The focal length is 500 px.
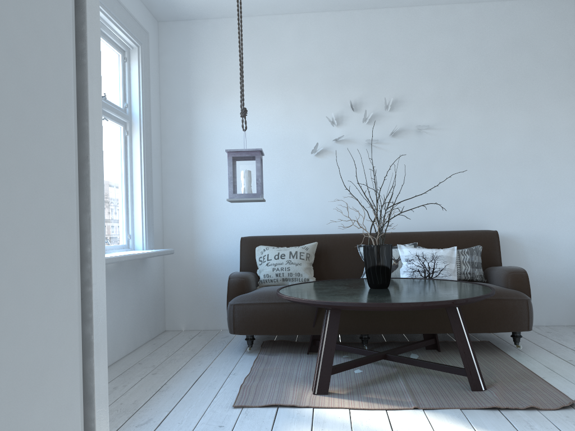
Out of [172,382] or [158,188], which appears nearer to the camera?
[172,382]

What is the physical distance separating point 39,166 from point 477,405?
2375mm

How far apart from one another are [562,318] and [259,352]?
104 inches

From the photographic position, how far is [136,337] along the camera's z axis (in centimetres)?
383

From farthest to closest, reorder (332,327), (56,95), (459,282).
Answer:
(459,282) → (332,327) → (56,95)

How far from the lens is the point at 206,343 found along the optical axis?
3942 millimetres

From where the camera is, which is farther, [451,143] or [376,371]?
[451,143]

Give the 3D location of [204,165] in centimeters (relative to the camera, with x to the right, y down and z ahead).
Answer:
(-75, -53, 449)

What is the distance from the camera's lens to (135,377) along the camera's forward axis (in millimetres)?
3046

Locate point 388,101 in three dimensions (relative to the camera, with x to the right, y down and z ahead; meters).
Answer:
(0.89, -1.08, 4.37)

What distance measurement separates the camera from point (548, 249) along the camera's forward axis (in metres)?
4.25

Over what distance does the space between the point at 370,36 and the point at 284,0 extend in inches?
32.2

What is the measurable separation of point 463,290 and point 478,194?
1687 millimetres

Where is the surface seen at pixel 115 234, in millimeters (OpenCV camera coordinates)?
(-1273, 76, 3694)

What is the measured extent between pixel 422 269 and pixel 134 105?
256cm

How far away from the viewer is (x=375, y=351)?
3116mm

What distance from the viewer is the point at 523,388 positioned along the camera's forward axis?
8.65 feet

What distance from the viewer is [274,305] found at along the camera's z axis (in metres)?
3.46

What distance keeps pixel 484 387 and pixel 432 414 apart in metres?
0.47

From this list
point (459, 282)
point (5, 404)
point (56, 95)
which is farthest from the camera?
point (459, 282)

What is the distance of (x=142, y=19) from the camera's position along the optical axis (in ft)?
13.6

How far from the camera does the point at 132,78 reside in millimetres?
3915

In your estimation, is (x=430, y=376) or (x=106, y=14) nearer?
(x=430, y=376)
